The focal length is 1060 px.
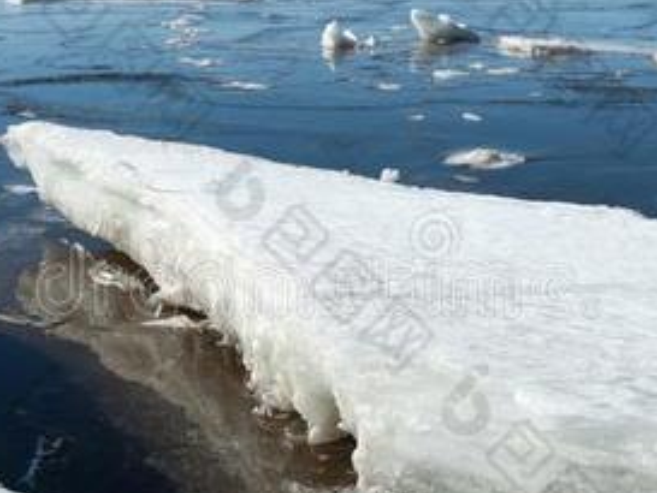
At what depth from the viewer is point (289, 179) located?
19.4 feet

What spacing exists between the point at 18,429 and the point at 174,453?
2.15ft

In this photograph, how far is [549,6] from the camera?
70.1 feet

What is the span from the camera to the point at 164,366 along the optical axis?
4.65m

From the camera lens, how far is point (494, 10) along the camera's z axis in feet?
67.8

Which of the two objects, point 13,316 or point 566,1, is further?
point 566,1

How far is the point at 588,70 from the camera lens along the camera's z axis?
12564 mm

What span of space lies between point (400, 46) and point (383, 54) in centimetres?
82

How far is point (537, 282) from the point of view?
4.26 m

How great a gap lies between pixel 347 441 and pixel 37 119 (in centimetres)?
687

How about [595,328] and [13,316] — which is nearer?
[595,328]

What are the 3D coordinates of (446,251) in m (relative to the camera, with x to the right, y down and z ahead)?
(0.52, 0.02, 4.66)

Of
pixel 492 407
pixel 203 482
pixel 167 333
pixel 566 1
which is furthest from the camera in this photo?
pixel 566 1

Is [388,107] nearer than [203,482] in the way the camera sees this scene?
No

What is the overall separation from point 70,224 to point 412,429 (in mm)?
3969

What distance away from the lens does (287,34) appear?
16541mm

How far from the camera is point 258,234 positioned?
15.7ft

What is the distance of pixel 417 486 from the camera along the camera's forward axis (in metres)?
3.28

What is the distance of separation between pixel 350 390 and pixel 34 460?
126 cm

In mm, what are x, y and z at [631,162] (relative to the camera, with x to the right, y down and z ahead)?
(2344, -652, 8228)

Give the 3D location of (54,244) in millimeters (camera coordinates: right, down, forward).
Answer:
(-1631, -14, 6284)

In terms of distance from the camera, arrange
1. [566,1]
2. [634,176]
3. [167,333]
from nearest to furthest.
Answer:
1. [167,333]
2. [634,176]
3. [566,1]

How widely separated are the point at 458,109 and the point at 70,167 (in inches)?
197
